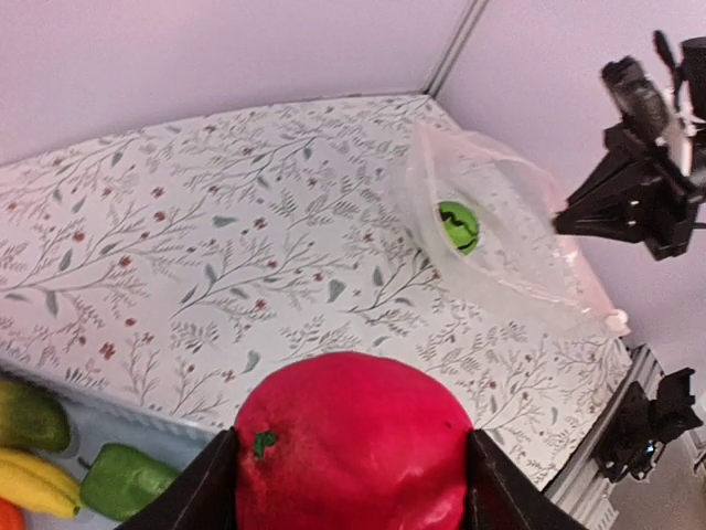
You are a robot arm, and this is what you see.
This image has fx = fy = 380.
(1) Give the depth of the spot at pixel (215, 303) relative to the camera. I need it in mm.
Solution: 384 mm.
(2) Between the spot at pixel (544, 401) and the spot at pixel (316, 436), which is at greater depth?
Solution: The spot at pixel (544, 401).
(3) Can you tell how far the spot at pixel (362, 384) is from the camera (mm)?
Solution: 87 mm.
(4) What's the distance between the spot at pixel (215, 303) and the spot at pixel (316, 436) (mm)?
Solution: 337 mm.
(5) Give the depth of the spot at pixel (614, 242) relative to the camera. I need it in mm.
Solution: 589 mm.
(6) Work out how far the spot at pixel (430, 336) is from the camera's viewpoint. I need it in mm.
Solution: 445 mm.
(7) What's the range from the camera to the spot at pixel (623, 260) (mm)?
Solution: 583 mm.
